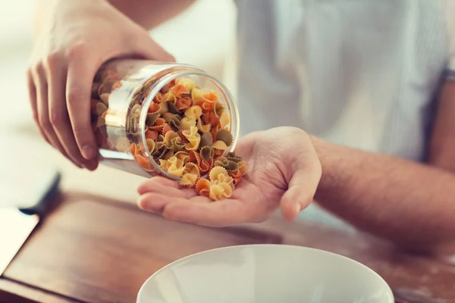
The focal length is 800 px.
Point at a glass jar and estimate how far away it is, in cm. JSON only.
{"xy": [150, 112], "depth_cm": 66.1}
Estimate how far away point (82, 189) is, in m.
0.791
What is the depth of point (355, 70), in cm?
84.2
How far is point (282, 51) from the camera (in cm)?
87.8
